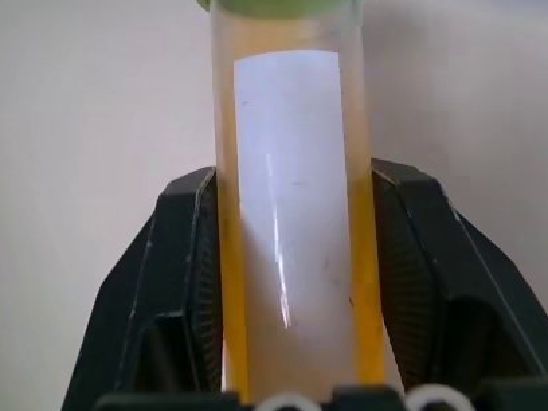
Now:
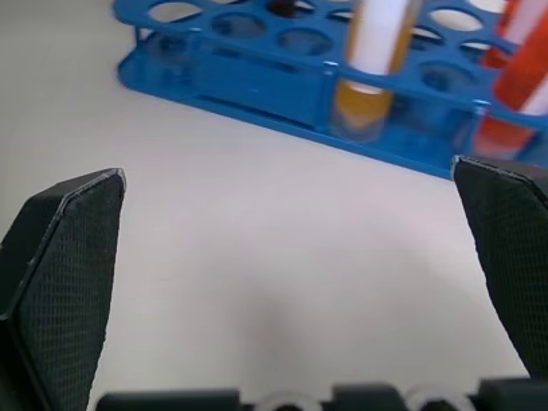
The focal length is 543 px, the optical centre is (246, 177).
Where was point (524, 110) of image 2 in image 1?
out of view
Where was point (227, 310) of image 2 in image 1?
hidden
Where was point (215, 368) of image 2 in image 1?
hidden
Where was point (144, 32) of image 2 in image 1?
out of view
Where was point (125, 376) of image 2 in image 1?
[75, 315]
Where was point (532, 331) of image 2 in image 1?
on the gripper
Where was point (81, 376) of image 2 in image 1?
on the gripper
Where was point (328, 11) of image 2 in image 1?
out of view
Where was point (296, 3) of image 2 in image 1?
out of view
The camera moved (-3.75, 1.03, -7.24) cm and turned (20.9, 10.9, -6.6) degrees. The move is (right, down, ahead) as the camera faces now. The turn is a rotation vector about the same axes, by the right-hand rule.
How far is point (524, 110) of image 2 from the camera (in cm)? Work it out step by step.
Same point in image 1: out of view, so can't triangulate
Depth ≈ 24.4 cm
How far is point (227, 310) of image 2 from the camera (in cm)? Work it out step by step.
Same point in image 1: hidden, so can't triangulate
Depth ≈ 20.8 cm
